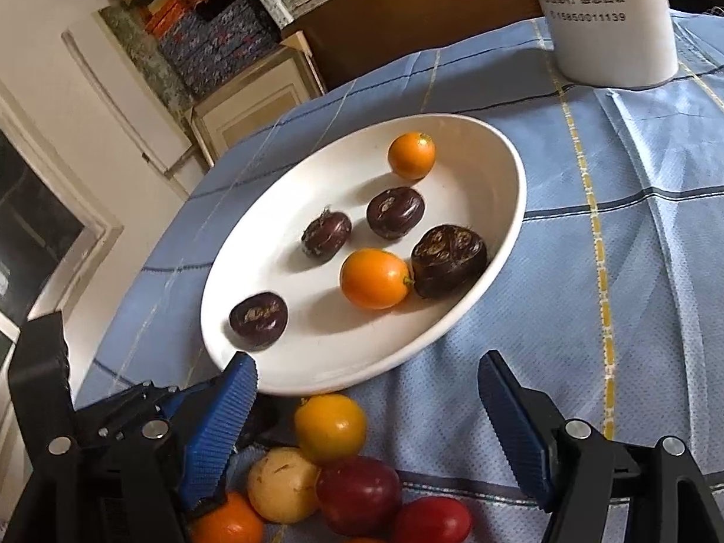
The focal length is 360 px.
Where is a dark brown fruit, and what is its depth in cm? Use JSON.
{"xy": [449, 257], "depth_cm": 18.4}
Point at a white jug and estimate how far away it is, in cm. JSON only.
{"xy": [613, 23], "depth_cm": 20.2}
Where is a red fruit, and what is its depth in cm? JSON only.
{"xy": [433, 526], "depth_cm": 10.8}
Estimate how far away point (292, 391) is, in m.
0.167
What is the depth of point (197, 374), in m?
0.277
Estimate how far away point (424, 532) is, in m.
0.108
